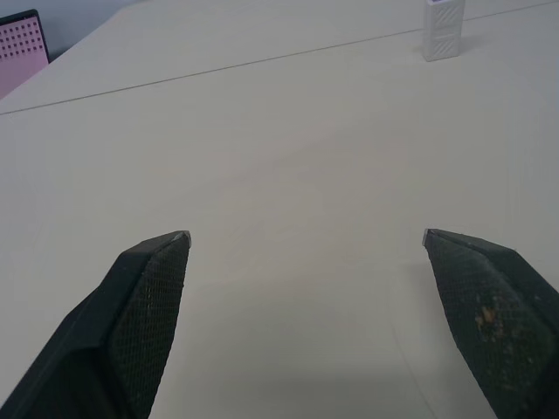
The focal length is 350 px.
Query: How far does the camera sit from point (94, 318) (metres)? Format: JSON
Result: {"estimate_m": 0.059}
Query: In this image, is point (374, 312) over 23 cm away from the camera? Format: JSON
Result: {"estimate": false}
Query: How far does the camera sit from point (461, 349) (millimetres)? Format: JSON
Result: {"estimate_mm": 80}
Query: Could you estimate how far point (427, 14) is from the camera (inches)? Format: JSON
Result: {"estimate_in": 8.9}
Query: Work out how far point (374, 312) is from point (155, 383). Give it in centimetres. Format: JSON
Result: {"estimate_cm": 7.0}
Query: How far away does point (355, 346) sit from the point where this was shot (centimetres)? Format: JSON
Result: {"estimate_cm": 10.6}
